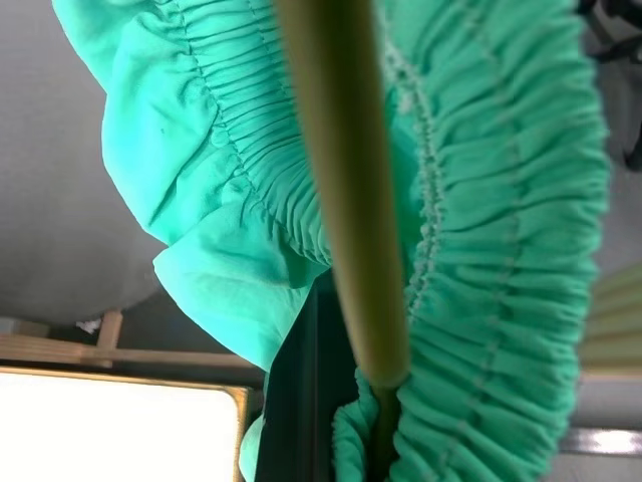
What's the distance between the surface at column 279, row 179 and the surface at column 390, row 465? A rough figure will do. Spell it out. eight centimetres
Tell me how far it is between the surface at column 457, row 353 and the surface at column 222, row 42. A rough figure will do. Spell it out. eleven centimetres
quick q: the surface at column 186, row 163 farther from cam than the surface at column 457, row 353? yes
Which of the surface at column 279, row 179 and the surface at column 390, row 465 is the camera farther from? the surface at column 279, row 179
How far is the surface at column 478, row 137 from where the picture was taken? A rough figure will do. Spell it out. seven centimetres
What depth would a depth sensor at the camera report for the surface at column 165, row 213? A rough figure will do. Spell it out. thirteen centimetres
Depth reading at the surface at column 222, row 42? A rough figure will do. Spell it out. twelve centimetres
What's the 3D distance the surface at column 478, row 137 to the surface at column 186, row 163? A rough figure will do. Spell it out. nine centimetres
